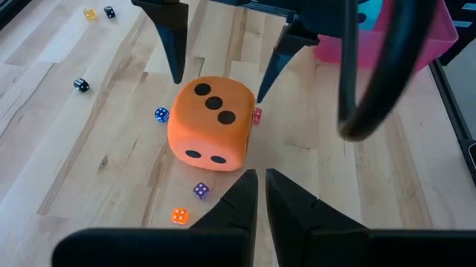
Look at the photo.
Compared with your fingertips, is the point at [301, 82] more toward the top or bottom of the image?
top

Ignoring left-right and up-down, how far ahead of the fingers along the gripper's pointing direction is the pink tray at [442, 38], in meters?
0.275 m

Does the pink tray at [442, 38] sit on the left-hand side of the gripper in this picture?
no

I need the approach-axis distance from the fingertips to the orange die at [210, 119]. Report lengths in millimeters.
126 mm

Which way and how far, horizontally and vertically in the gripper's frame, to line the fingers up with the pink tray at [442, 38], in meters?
0.279 m right, 0.071 m up

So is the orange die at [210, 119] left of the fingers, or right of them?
left

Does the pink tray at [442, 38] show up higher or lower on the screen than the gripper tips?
higher

